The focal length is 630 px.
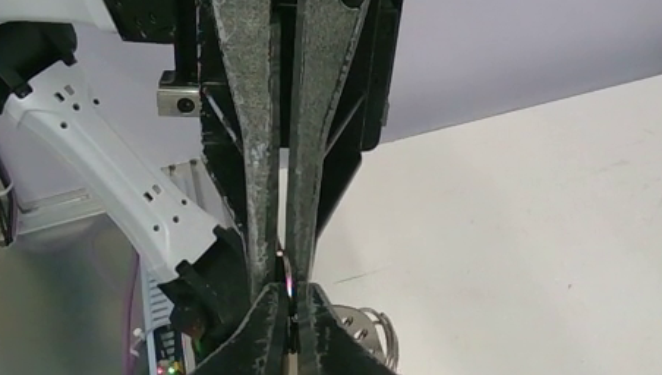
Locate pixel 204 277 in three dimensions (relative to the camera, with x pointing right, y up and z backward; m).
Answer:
(-0.111, -0.079, -0.545)

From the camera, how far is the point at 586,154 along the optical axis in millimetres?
798

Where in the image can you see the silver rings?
(366, 331)

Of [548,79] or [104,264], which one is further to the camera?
[548,79]

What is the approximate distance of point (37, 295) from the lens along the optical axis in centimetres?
70.5

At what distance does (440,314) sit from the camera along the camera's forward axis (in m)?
0.64

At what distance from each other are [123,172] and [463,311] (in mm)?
358

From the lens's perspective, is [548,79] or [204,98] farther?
[548,79]

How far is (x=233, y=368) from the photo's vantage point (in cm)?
9.1

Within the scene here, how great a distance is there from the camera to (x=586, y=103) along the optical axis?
876mm

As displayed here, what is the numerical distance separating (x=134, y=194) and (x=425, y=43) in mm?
462

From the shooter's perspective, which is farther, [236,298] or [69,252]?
[69,252]

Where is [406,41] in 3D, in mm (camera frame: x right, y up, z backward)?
(94, 184, -817)

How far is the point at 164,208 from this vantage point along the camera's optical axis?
1.753 feet

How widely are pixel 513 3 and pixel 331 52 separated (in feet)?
2.40

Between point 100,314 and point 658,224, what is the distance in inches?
24.45

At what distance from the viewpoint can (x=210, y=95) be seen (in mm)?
197

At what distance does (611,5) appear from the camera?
2.860 feet
